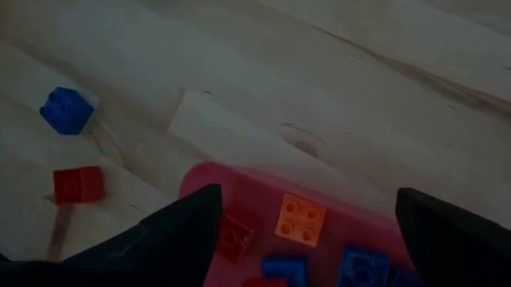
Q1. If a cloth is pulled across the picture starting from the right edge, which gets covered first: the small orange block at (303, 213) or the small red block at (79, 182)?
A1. The small orange block.

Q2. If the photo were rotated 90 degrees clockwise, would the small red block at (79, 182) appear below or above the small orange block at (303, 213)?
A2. Above.

